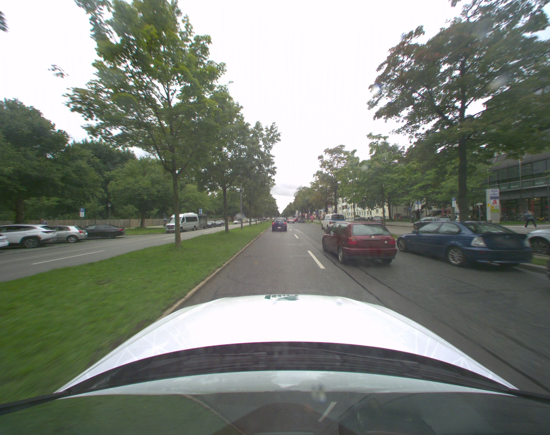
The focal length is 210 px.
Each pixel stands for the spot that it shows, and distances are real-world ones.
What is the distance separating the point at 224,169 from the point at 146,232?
2087 centimetres

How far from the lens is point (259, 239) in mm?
14493

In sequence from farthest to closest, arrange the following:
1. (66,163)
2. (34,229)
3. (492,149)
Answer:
(66,163) > (34,229) > (492,149)

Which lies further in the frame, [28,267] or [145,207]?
[145,207]

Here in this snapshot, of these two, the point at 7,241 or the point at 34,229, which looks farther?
the point at 34,229

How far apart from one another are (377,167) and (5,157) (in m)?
23.9

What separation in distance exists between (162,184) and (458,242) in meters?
35.6

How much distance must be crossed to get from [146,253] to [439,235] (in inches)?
416

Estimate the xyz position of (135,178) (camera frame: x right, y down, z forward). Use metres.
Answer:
(-22.04, -5.77, 31.55)

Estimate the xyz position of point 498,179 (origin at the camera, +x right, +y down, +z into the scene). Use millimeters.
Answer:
(31808, -5233, 29793)

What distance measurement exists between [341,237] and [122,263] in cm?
667

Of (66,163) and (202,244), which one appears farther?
(66,163)

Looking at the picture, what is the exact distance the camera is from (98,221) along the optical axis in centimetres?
3767

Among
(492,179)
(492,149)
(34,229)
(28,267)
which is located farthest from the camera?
(492,179)

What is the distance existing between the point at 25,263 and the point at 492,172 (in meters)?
41.8

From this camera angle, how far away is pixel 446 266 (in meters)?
6.28

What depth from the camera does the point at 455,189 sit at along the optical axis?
82.6 ft

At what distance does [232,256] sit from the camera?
25.0 feet

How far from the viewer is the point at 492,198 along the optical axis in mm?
23028

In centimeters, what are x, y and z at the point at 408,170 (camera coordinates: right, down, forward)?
(995, -349, 1582)

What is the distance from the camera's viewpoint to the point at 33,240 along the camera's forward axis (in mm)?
14291

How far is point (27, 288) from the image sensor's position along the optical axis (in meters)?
4.01

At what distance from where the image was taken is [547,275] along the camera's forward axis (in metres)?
4.26
